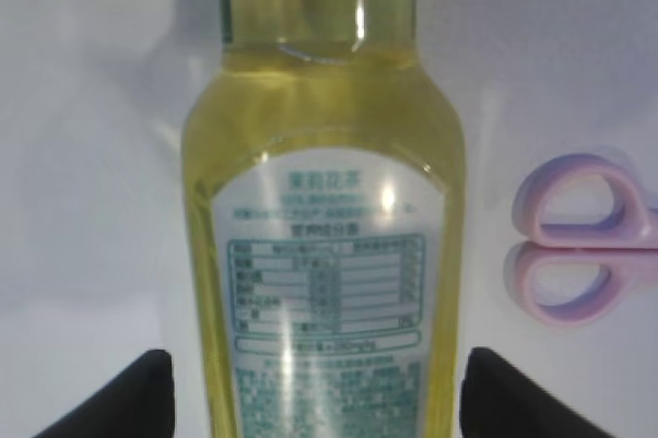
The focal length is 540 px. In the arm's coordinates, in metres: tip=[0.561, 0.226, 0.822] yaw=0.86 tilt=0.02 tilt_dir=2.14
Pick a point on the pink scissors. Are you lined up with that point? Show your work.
Pink scissors: at (620, 245)
Where the gripper would land: (320, 403)
Offset right in the image: about 0.091 m
Offset up in the image: about 0.018 m
Image right, in the arm's axes = (cos(yaw), sin(yaw)) = (cos(0.86), sin(0.86)) = (0.652, 0.758)
Image up, in the arm's axes = (-sin(yaw), cos(yaw)) = (-0.758, 0.652)
Move = offset right * image right + offset up * image up = 0.091 * (0.652, 0.758) + 0.018 * (-0.758, 0.652) = (0.046, 0.081) m
Goal = tip + move = (0.561, 0.226) + (0.046, 0.081) = (0.607, 0.307) m
Length of the move = sqrt(0.046^2 + 0.081^2) = 0.093 m
Lined up (within 0.02 m)? 0.093 >= 0.02, so no
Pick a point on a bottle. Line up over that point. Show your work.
Bottle: at (324, 144)
Where the gripper would land: (320, 403)
Offset right in the image: about 0.000 m
Offset up in the image: about 0.058 m
Image right, in the arm's axes = (cos(yaw), sin(yaw)) = (cos(0.86), sin(0.86)) = (0.652, 0.758)
Image up, in the arm's axes = (-sin(yaw), cos(yaw)) = (-0.758, 0.652)
Move = offset right * image right + offset up * image up = 0.000 * (0.652, 0.758) + 0.058 * (-0.758, 0.652) = (-0.044, 0.038) m
Goal = tip + move = (0.561, 0.226) + (-0.044, 0.038) = (0.517, 0.264) m
Length of the move = sqrt((-0.044)^2 + 0.038^2) = 0.058 m
Lined up to begin with (within 0.02 m)? 0.058 >= 0.02, so no
